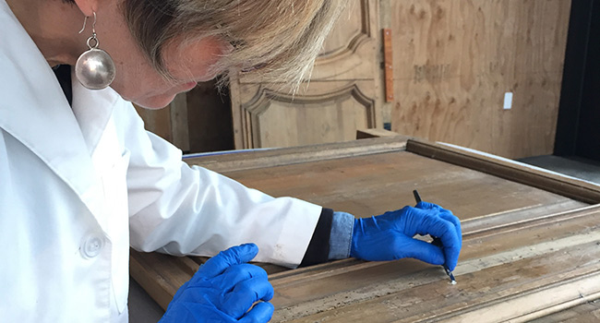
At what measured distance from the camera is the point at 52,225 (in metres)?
0.63

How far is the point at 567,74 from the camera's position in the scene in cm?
439

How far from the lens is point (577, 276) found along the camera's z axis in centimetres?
77

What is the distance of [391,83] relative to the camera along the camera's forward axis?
11.6 ft

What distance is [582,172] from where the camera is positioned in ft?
13.3

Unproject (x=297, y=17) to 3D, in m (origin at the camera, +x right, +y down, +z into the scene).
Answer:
(0.00, -0.15, 0.54)

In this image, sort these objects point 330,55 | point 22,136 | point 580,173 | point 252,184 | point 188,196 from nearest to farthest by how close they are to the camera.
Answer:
point 22,136, point 188,196, point 252,184, point 330,55, point 580,173

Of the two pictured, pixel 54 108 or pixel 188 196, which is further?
pixel 188 196

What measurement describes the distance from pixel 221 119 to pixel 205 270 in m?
2.63

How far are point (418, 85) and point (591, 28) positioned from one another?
5.51ft

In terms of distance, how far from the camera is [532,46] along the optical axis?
4.25m

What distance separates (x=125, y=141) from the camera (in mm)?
915

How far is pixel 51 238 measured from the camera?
2.06 ft

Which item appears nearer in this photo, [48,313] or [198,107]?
[48,313]

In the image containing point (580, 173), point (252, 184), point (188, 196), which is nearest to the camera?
point (188, 196)

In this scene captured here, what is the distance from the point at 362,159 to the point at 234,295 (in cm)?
101

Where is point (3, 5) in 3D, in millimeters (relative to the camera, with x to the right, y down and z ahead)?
(-341, -180, 585)

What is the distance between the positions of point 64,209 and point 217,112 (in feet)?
8.64

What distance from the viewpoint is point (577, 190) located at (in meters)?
1.17

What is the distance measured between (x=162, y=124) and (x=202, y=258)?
230 cm

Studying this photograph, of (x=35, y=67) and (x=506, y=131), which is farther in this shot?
(x=506, y=131)

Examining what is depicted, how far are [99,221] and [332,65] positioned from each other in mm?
2554

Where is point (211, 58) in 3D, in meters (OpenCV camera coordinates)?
(-0.10, -0.12, 0.61)
